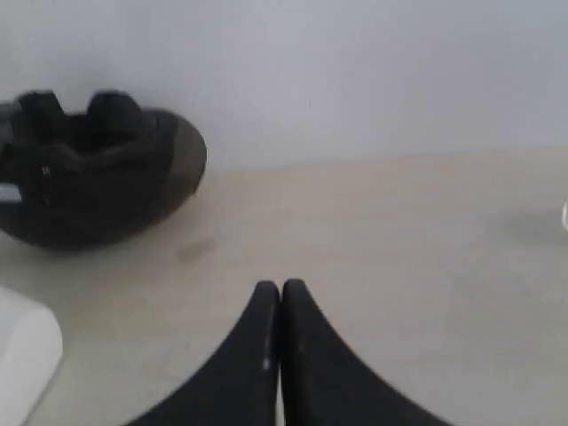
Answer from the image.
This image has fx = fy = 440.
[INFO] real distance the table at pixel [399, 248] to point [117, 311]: 29.6cm
